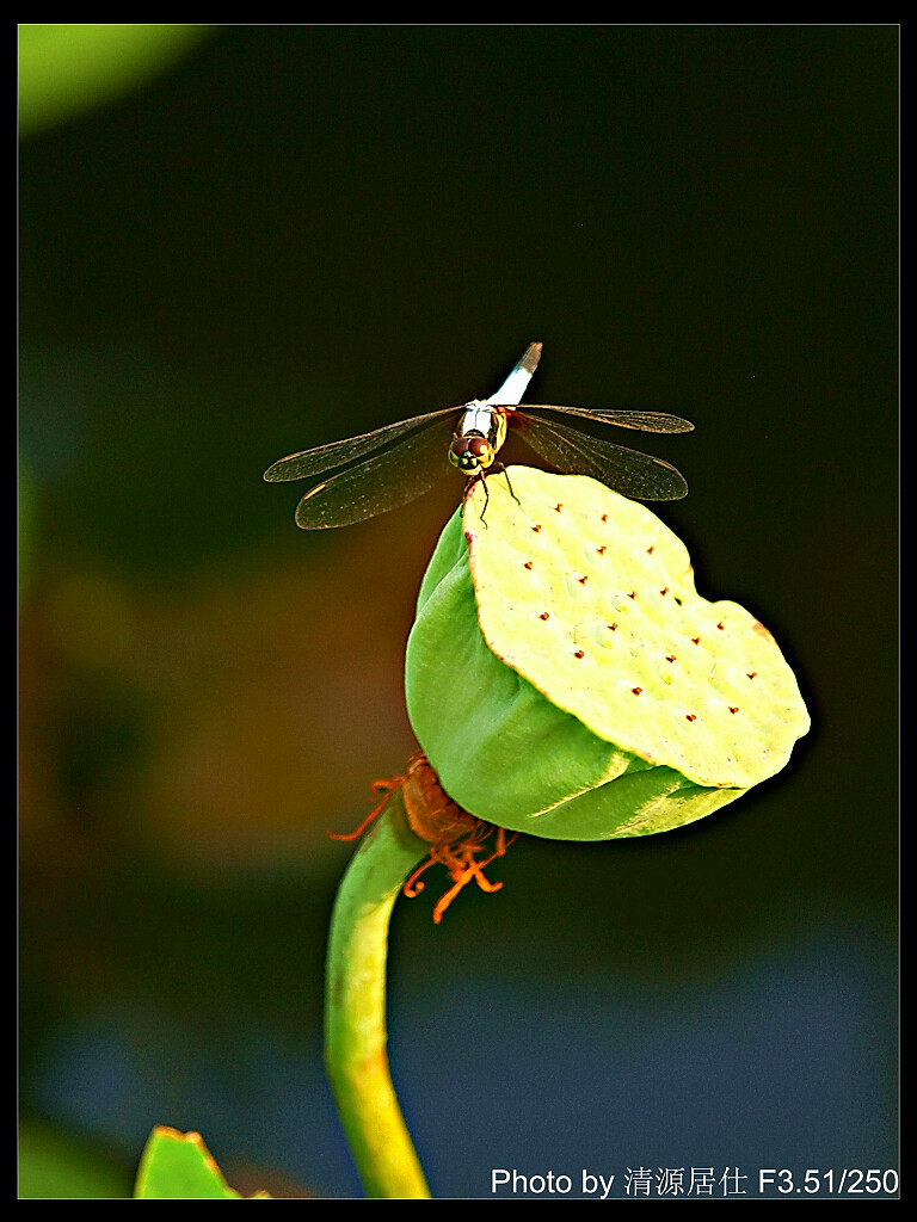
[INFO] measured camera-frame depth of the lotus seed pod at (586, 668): 21.2 centimetres
